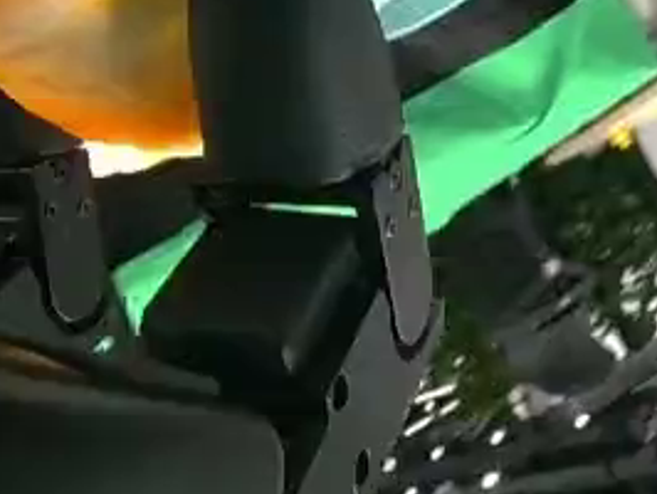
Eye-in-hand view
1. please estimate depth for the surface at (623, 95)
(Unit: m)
Somewhere near 1.205 m.
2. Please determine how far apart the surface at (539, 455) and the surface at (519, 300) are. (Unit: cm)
I'd say 258.9 cm.
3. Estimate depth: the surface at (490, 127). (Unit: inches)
41.2 in.
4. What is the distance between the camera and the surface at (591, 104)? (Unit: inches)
The camera is 46.9 in from the surface at (591, 104).
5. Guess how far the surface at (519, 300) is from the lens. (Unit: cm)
Roughly 241.0 cm.
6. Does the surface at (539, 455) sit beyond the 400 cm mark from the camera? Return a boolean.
true
